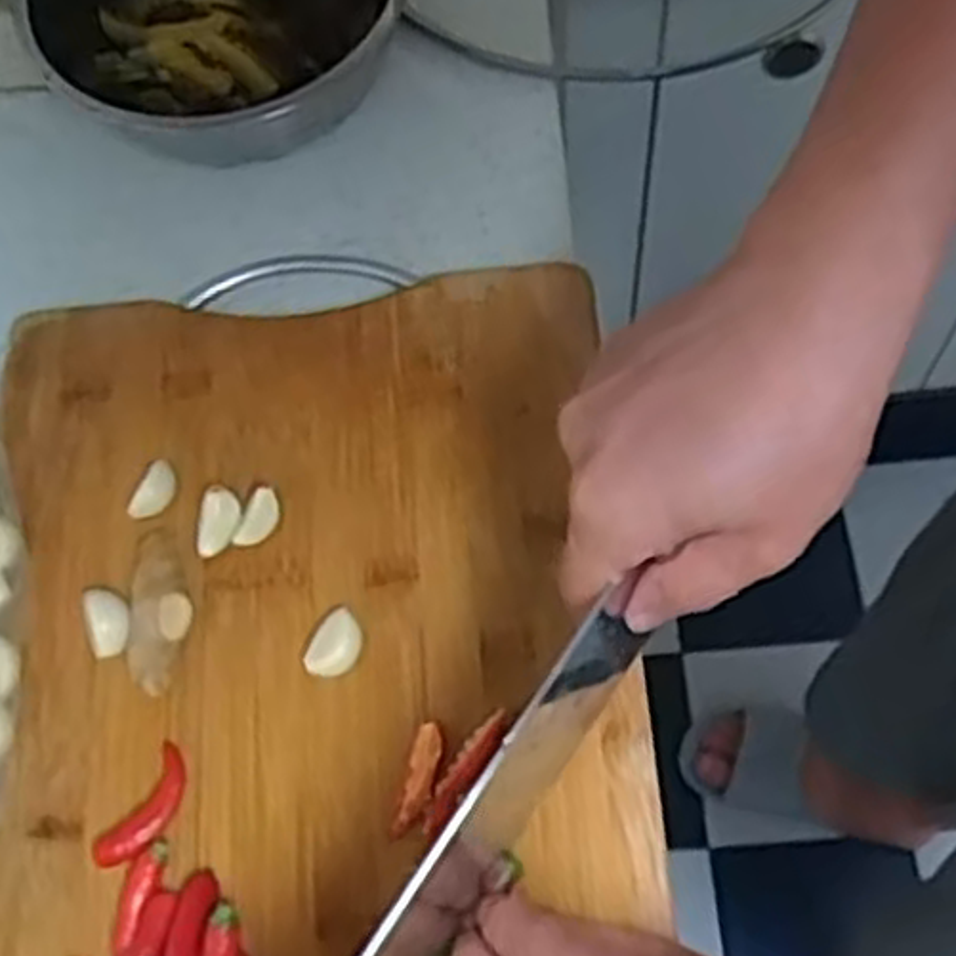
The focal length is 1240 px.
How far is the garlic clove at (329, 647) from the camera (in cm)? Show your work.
Opposite edges: (333, 608), (333, 679)
Actual size ≈ 2.7 cm
Apparent size = 679 - 608 = 71 px
Depth = focal length · actual size / apparent size = 1240 · 2.7 / 71 = 47.2 cm
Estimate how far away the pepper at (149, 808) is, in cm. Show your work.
Opposite edges: (182, 754), (99, 868)
Actual size ≈ 5.2 cm
Apparent size = √((182 - 99)² + (868 - 754)²) = 141 px
Depth = focal length · actual size / apparent size = 1240 · 5.2 / 141 = 45.7 cm
